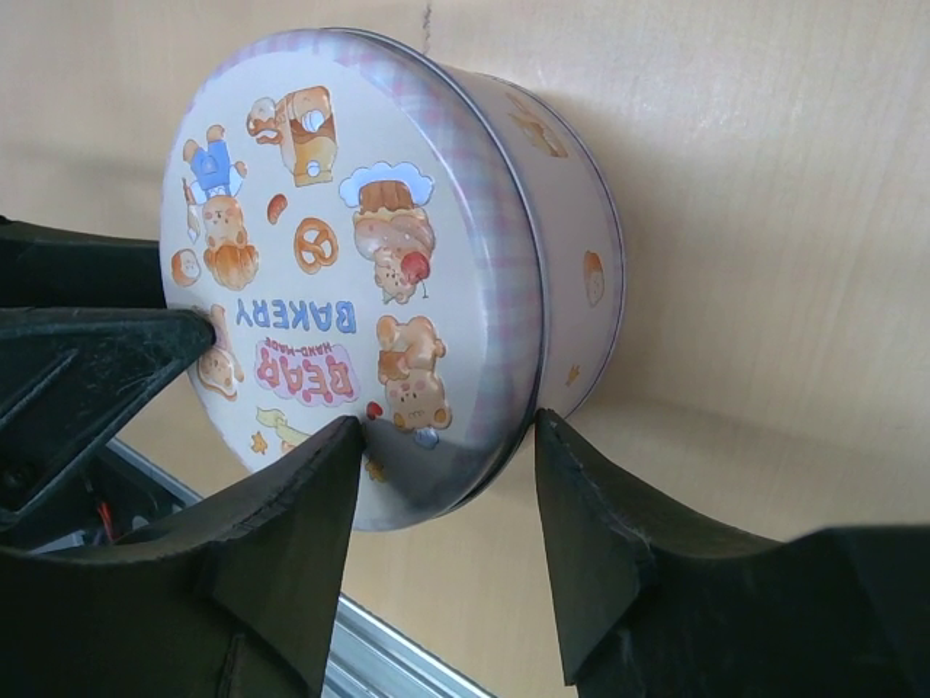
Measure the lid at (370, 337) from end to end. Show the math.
True span ≈ 12.4 cm
Edges: (277, 34), (427, 518)
Span in pixels = √((427 − 277)² + (518 − 34)²) = 507 px
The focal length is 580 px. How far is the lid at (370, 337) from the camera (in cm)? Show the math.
Distance = focal length × true span / span in pixels = 580 × 12.4 / 507 = 14.2 cm
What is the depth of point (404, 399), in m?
0.140
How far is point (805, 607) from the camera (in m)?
0.035
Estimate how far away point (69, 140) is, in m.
0.334
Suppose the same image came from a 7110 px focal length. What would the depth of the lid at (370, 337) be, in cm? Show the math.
Distance = focal length × true span / span in pixels = 7110 × 12.4 / 507 = 173.9 cm
